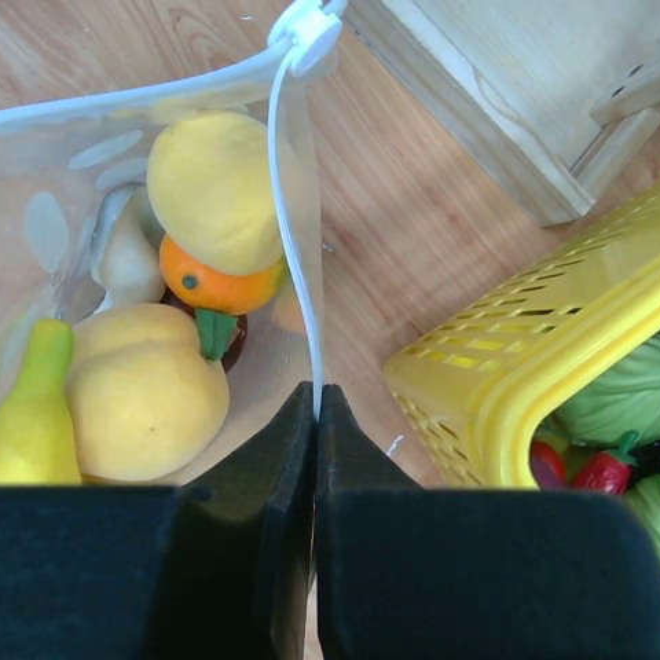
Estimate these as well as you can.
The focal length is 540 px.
the yellow fruit at column 211, row 191 est. width = 4.6 cm.
distance from camera to the yellow basket at column 583, row 326 = 16.6 cm.
